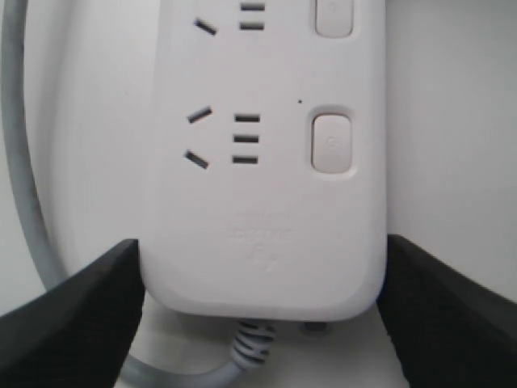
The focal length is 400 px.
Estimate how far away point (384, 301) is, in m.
0.103
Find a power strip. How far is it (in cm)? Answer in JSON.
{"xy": [264, 222], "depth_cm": 10.9}
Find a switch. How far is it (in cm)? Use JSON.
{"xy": [331, 128], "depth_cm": 11.4}
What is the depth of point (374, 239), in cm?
10.8
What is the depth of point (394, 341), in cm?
9.8
